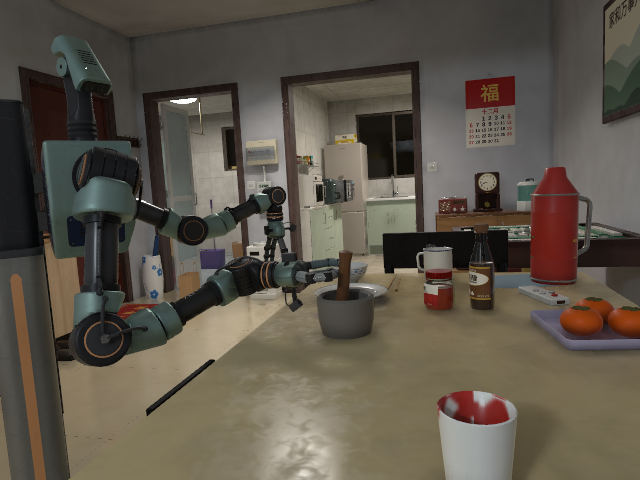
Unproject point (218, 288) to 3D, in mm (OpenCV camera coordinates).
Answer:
(-214, 102, 995)

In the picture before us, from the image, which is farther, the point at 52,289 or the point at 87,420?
the point at 52,289

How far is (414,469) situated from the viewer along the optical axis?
50.2cm

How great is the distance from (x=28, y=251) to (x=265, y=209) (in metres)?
0.763

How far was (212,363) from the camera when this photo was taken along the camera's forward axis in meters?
0.852

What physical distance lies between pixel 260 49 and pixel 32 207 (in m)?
4.090

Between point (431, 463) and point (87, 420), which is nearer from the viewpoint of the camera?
point (431, 463)

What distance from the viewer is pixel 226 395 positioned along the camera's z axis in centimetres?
71.2

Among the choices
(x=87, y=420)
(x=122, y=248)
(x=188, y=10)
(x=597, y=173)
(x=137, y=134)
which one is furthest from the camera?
(x=137, y=134)

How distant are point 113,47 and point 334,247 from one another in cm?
327.5

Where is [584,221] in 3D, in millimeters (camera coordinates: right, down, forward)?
(1861, -130, 3324)

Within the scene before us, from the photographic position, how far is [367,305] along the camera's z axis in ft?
3.102

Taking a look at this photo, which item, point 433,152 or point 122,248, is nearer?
point 122,248

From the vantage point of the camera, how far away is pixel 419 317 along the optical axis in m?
1.068

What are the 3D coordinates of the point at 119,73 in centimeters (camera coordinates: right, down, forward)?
(-205.2, -170.4, 483.4)

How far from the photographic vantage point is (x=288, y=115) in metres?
4.679

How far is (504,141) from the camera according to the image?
4240 mm

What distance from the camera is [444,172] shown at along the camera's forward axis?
4.401 m

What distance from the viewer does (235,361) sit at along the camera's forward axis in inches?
33.61

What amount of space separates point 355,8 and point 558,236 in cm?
381.7

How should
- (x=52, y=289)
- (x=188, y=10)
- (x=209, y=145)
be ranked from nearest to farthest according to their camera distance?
(x=52, y=289)
(x=188, y=10)
(x=209, y=145)

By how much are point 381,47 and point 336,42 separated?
0.435m

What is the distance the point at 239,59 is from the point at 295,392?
4589 millimetres
